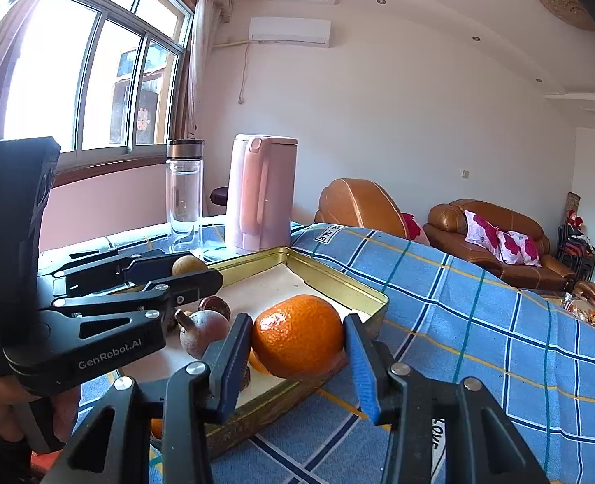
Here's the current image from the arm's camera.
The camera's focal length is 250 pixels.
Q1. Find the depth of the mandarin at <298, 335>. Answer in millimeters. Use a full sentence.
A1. The estimated depth of the mandarin at <298, 335> from the camera is 100 millimeters.

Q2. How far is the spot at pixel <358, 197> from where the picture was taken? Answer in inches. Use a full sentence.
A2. In camera coordinates, the spot at pixel <358, 197> has a depth of 54.4 inches.

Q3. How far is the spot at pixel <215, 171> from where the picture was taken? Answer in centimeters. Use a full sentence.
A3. The spot at pixel <215, 171> sits 248.4 centimeters from the camera.

